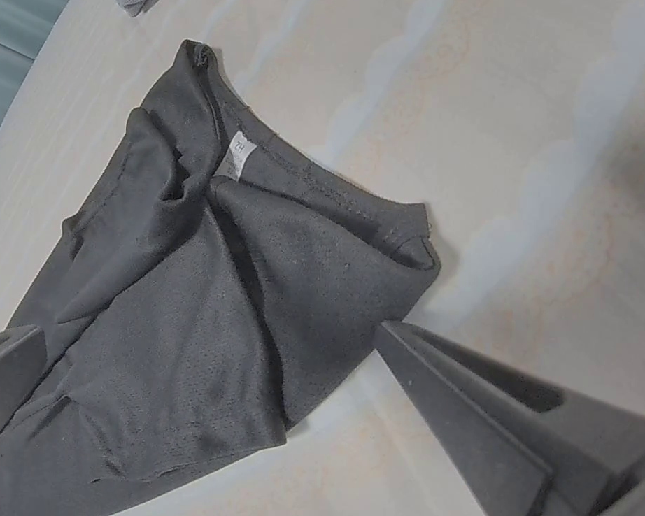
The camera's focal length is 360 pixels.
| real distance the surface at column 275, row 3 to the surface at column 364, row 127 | 11.1 centimetres |
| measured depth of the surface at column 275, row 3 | 17.8 centimetres |
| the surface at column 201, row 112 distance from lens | 18.4 centimetres |
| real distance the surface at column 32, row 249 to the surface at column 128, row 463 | 33.1 centimetres |
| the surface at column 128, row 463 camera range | 15.0 centimetres |
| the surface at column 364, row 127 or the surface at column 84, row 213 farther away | the surface at column 84, row 213 |
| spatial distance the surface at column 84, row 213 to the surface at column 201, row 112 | 13.2 centimetres |
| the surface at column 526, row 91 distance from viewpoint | 10.8 centimetres |
